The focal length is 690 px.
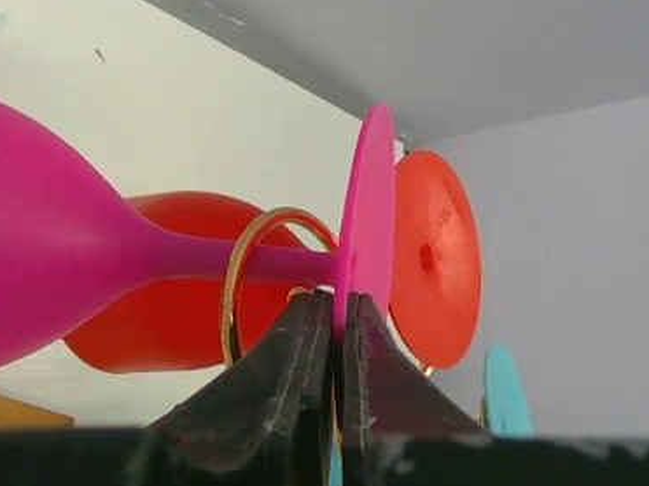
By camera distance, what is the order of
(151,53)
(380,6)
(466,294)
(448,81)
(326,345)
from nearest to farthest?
(326,345), (466,294), (151,53), (380,6), (448,81)

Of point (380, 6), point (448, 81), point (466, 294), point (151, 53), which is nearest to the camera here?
point (466, 294)

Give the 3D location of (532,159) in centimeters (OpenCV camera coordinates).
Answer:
(31.6, -12.6, 101.8)

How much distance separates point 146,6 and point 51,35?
11.6 centimetres

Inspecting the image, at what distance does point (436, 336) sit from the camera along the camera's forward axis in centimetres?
23.6

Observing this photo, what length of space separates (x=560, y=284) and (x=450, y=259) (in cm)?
78.6

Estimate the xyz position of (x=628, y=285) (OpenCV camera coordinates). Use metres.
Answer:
(0.422, 0.059, 0.924)

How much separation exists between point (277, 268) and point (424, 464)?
0.395 ft

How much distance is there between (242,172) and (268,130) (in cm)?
7.6

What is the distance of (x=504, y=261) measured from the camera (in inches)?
40.27

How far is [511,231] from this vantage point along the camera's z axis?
1.023m

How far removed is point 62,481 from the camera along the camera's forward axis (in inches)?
1.31

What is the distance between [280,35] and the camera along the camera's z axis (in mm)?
772

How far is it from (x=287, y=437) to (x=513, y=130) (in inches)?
40.61

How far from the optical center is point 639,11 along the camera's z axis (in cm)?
71.2

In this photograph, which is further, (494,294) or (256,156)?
(494,294)

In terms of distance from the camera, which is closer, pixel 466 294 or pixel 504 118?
pixel 466 294

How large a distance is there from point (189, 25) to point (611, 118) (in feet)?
2.031

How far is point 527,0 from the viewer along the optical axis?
697 mm

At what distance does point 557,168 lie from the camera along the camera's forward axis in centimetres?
99.6

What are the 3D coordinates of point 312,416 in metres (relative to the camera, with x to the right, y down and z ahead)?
(-0.001, 0.022, 0.088)

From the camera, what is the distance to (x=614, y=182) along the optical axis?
37.38 inches

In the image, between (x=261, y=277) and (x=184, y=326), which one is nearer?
(x=261, y=277)
